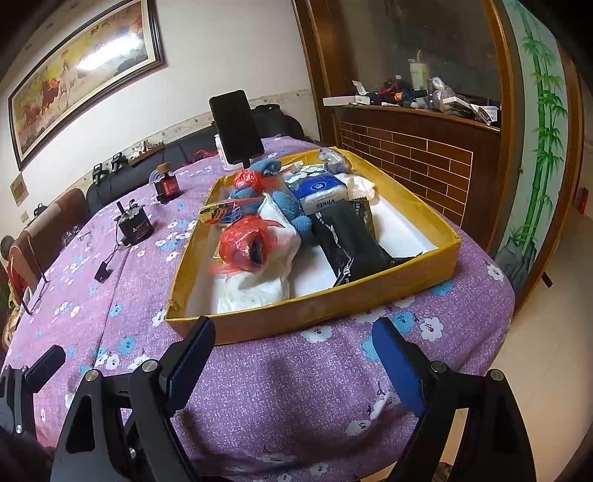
How far is the point at (330,71) from the point at (148,93)?
(A) 56 in
(B) 121 in
(C) 26 in
(A) 56 in
How far is the point at (227,336) from the point at (290,386)?
(A) 1 in
(B) 2 in
(B) 2 in
How far is the point at (303,104) from the point at (166,154)?
(A) 23 in
(B) 48 in
(C) 11 in
(B) 48 in
what is distance of the point at (148,93) to the camera
(A) 47 in
(B) 104 in
(A) 47 in
Give the depth of the point at (290,386) relative to the camera.
(A) 7 in
(B) 10 in
(C) 5 in
(D) 15 in
(C) 5 in
